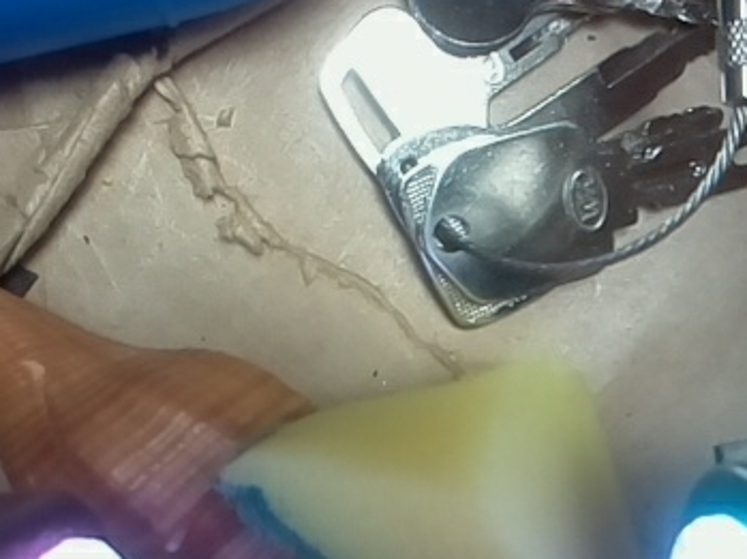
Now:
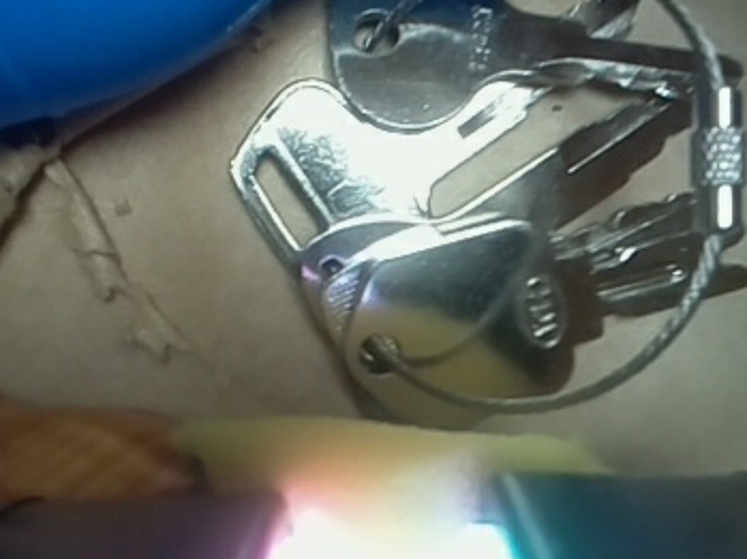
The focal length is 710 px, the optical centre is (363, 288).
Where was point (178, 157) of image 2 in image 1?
[271, 75]
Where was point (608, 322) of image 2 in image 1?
[641, 212]
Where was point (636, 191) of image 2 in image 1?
[661, 106]
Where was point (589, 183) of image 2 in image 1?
[623, 98]
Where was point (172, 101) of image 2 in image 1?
[265, 27]
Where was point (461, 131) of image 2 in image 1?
[512, 54]
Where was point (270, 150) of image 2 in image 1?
[352, 72]
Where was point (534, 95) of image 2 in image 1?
[573, 24]
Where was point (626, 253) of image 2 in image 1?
[655, 152]
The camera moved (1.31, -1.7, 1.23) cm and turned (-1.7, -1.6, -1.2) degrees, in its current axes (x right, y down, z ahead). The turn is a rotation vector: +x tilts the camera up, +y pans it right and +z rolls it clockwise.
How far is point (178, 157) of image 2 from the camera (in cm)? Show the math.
Match in image 1: (271, 75)
Lens distortion: small
Corrected for the turn = (271, 75) rotated by (1.7, 1.6, 1.2) degrees = (295, 51)
Parallax in x = 295 - 178 = 117 px
Pixels from centre = 295 - 363 = -68 px
Depth = (focal length * move right - pixels from centre * move ahead) / parallax = (710 * 1.31 - (-68) * 1.23) / 117 = (930.1 - (-83.64)) / 117 = 1013.74 / 117 = 8.7 cm
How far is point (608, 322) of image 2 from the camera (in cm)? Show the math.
Match in image 1: (641, 212)
Lens distortion: small
Corrected for the turn = (641, 212) rotated by (1.7, 1.6, 1.2) degrees = (667, 196)
Parallax in y = 196 - 322 = -126 px
Pixels from centre = 196 - 288 = -92 px
Depth = (focal length * move down - pixels from centre * move ahead) / parallax = (710 * (-1.7) - (-92) * 1.23) / (-126) = (-1207 - (-113.16)) / (-126) = -1093.84 / (-126) = 8.7 cm
